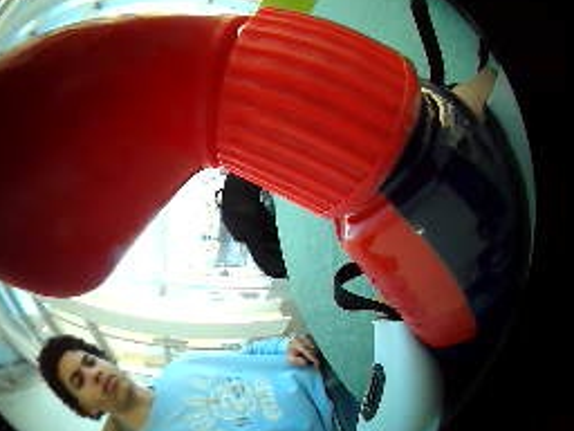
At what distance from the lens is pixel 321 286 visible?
1.030 ft

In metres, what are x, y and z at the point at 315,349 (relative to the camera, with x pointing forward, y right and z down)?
(0.366, 0.086, 0.318)

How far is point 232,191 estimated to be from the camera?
2.554ft

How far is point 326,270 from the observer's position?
310 mm

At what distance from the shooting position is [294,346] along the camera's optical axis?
38.7cm

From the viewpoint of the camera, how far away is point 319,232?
1.117 feet

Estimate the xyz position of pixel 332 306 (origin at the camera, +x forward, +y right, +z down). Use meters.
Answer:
(0.280, 0.083, 0.151)

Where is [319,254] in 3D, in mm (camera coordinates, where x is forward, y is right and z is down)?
(333, 63, 73)

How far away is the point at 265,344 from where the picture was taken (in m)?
0.516

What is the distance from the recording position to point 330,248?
0.308 metres

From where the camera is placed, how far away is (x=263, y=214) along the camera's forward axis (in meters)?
0.762

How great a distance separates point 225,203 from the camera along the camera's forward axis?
779 millimetres
